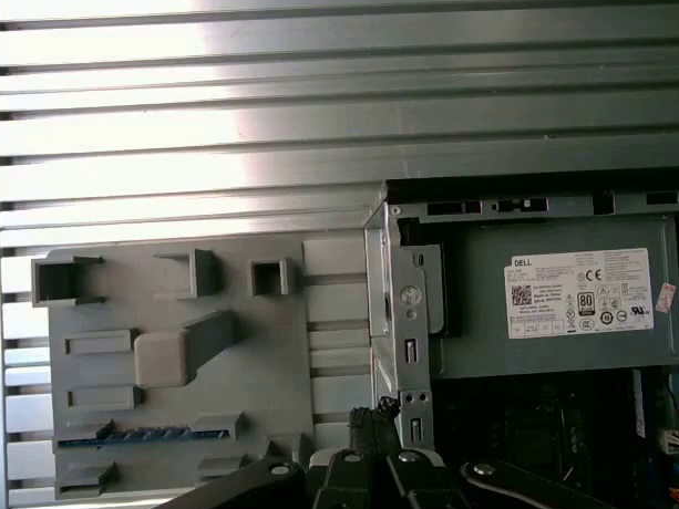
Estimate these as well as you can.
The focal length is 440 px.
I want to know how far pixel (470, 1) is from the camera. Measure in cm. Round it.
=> 39 cm
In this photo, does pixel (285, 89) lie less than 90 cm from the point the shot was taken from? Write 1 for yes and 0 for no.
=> 1
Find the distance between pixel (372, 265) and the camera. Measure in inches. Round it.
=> 15 in
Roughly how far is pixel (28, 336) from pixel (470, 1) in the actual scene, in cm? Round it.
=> 49 cm
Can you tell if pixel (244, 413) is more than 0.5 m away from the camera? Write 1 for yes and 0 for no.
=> 0
